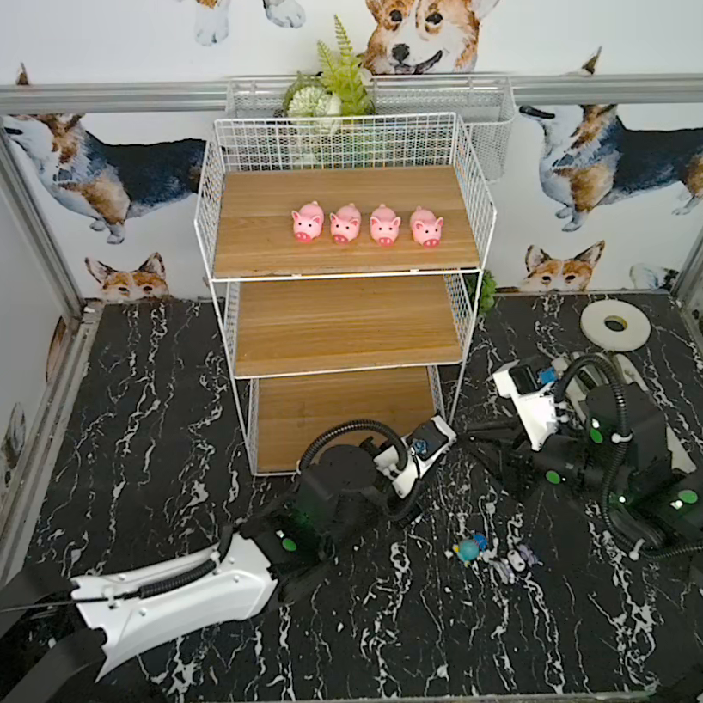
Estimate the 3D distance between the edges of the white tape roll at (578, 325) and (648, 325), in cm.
12.5
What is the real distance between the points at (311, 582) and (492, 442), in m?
0.243
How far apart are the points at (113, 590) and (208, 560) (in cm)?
8.9
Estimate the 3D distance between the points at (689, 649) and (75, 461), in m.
0.923
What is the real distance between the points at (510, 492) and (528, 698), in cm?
32.4
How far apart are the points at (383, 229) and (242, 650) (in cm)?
56.7
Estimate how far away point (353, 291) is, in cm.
90.3
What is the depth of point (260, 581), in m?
0.567
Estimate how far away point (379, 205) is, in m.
0.726
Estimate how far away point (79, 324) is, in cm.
124.8
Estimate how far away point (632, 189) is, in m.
1.104
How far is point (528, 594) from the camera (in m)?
0.879
